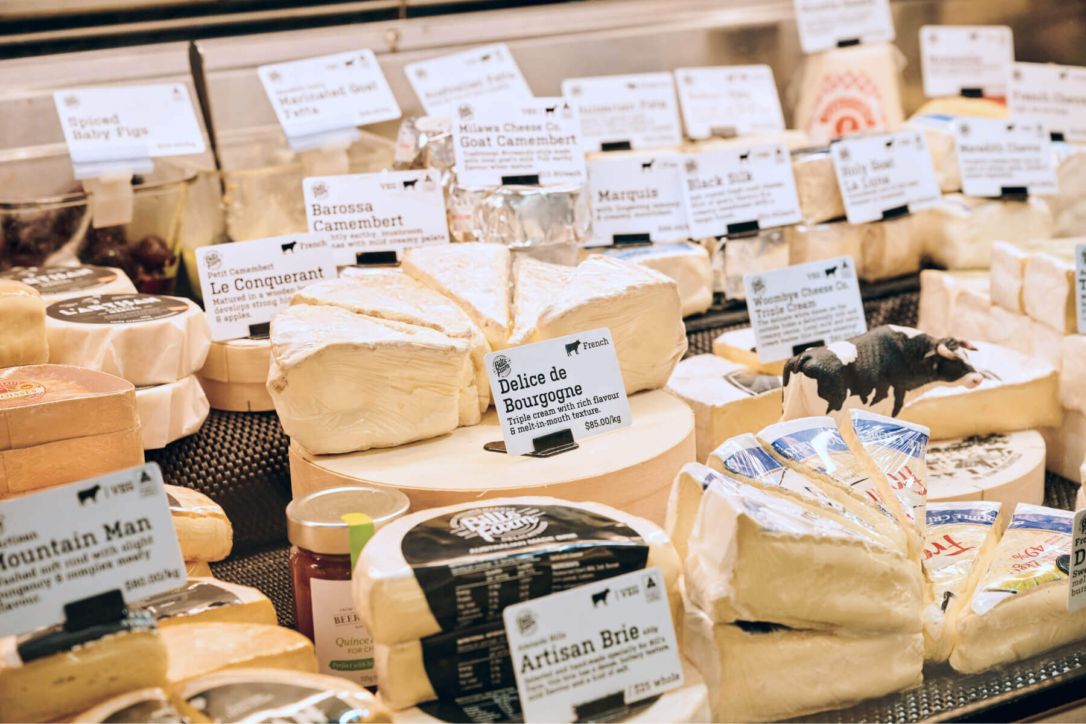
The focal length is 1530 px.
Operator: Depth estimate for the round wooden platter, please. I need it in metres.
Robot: Around 0.933 m.
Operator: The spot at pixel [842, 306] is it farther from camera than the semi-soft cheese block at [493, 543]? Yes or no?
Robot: yes
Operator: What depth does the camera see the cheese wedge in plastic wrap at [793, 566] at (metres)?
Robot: I'd say 0.787 m.
